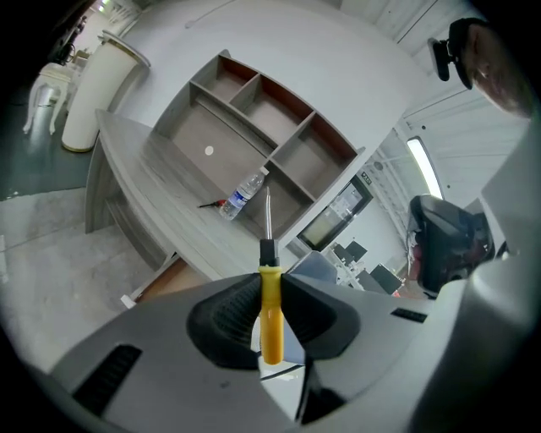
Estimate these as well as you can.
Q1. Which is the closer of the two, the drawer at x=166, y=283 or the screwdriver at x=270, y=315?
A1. the screwdriver

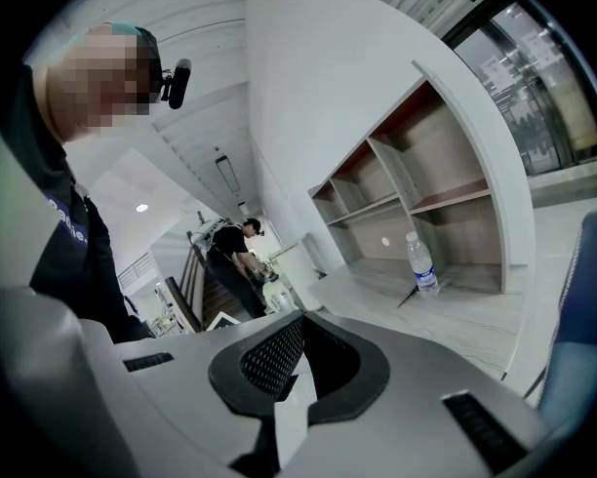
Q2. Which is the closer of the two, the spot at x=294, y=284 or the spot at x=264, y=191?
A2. the spot at x=294, y=284

